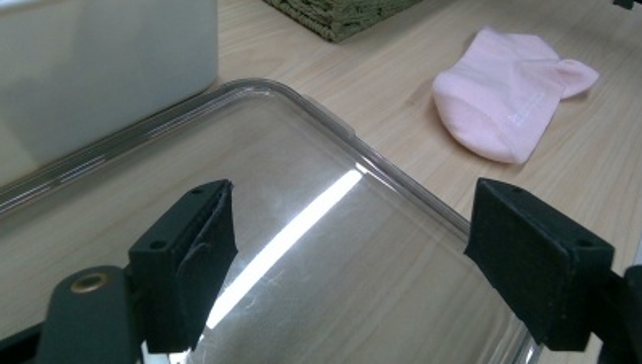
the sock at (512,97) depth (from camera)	257 mm
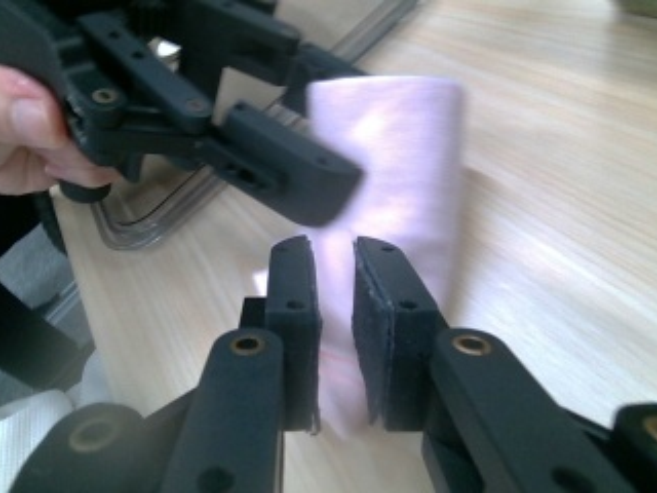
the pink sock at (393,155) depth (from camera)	105 mm
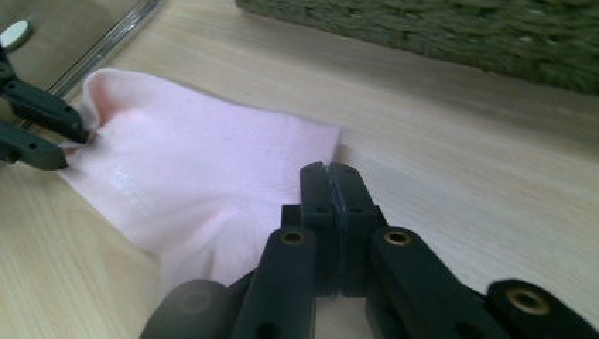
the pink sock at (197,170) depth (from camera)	142 mm
